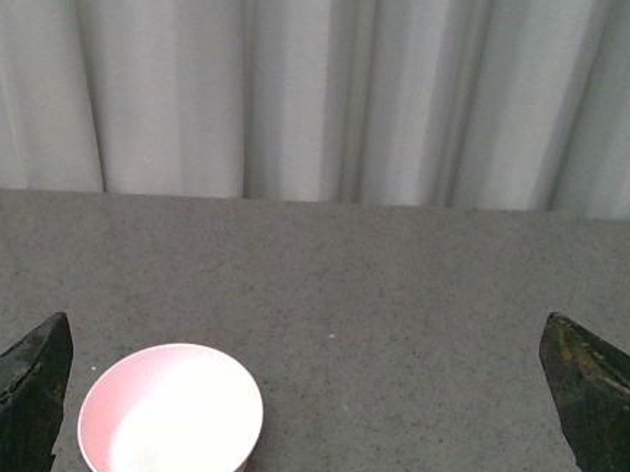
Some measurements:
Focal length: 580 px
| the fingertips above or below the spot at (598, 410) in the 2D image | above |
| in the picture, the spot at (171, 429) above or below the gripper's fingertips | below |
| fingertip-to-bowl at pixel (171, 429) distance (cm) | 36.3 |
